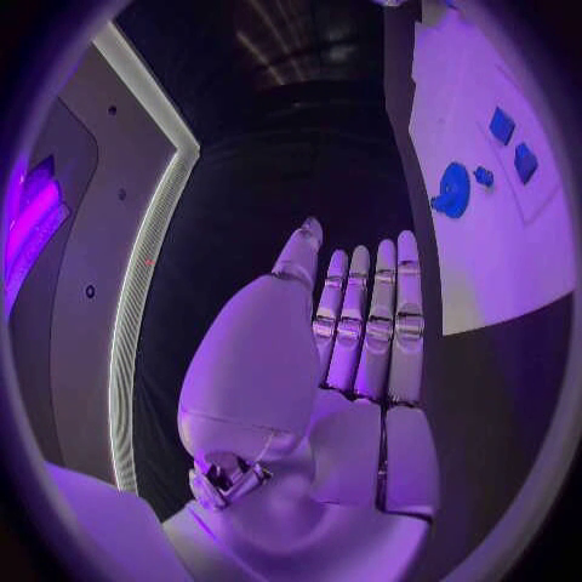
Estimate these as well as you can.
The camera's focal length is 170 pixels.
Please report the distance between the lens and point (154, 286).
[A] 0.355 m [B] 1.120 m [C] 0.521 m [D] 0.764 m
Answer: B
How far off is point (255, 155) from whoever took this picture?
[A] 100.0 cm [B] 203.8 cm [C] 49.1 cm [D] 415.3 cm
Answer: A
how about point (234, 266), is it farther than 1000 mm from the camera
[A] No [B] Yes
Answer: A
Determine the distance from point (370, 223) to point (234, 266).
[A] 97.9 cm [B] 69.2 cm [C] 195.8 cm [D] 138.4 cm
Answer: B
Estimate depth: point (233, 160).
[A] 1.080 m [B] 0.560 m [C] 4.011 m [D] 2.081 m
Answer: A
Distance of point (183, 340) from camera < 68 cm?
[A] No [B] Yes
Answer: A
